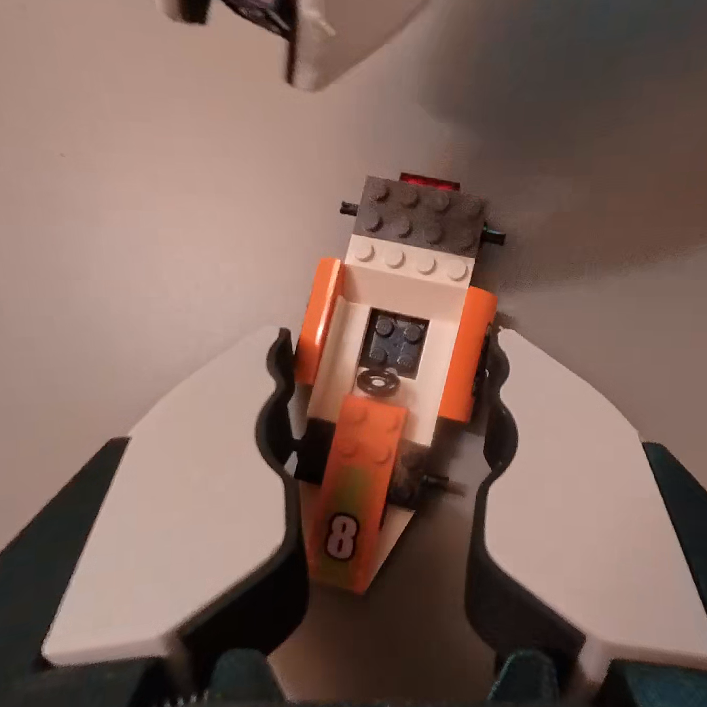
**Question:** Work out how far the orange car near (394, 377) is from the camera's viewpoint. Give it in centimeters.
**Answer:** The orange car near (394, 377) sits about 13.6 centimeters away.

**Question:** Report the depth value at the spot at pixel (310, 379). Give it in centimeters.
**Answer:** I'd say 13.7 centimeters.

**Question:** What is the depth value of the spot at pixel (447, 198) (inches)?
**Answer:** Roughly 5.5 inches.

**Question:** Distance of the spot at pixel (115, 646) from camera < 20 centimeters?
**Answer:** Yep

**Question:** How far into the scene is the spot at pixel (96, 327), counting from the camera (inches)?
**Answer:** Somewhere near 6.5 inches.

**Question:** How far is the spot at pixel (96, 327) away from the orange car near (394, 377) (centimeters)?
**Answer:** Roughly 9.0 centimeters in a straight line.

